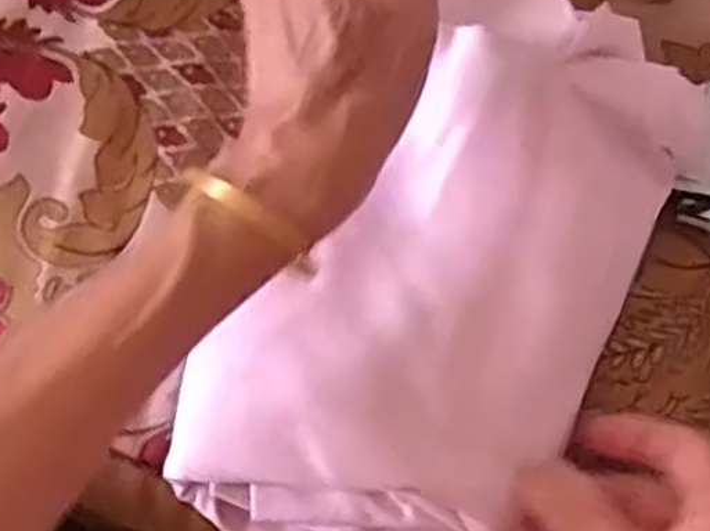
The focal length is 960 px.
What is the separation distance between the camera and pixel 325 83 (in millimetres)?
283

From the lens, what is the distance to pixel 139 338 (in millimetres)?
279

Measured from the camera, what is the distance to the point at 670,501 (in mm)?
335

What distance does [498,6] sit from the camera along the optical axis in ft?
1.37

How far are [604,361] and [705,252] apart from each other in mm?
66

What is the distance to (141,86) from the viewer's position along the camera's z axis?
0.42 metres

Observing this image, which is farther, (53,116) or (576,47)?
(53,116)

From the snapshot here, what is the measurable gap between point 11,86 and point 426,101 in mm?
183

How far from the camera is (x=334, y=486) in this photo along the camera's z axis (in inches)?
13.98

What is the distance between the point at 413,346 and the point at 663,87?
0.14 m

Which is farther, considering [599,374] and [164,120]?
[164,120]

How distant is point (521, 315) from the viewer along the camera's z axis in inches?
13.94

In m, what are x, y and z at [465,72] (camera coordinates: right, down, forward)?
(0.044, -0.076, 0.380)

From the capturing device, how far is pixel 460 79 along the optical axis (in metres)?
0.38

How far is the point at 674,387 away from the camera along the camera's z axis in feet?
1.23

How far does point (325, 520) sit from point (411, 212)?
0.12 metres

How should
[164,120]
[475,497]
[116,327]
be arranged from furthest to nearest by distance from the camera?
[164,120] > [475,497] > [116,327]

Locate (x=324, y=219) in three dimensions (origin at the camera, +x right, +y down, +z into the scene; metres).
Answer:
(-0.009, -0.014, 0.299)

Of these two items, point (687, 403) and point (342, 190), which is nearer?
point (342, 190)

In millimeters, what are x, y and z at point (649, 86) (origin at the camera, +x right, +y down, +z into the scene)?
(111, -68, 362)

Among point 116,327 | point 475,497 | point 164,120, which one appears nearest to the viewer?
point 116,327

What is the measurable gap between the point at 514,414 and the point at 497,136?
105 millimetres

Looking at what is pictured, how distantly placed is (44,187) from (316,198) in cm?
16.7
